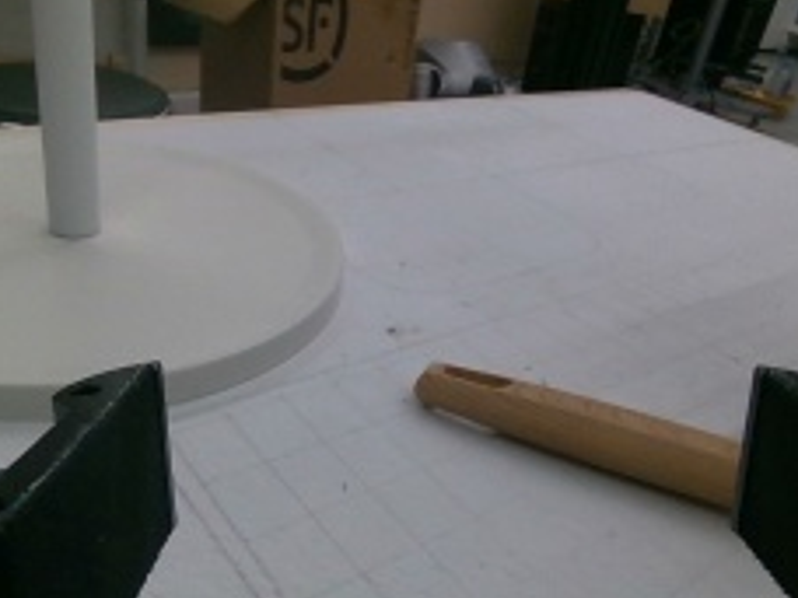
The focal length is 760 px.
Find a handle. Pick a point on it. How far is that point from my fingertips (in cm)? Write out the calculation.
Where the fingertips would meet: pixel (446, 424), depth ≈ 11.4 cm
Handle: pixel (593, 431), depth ≈ 23.0 cm
Ahead = object depth - fingertip depth = 23.0 - 11.4 = 11.6 cm
Right of the fingertips ≈ 5.4 cm
Down from the fingertips ≈ 1.0 cm
Distance = sqrt(ahead^2 + right^2 + down^2) = sqrt(11.6^2 + 5.4^2 + 1.0^2) = 12.8 cm
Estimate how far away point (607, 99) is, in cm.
65.6
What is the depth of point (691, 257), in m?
0.395
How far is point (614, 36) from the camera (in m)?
2.414
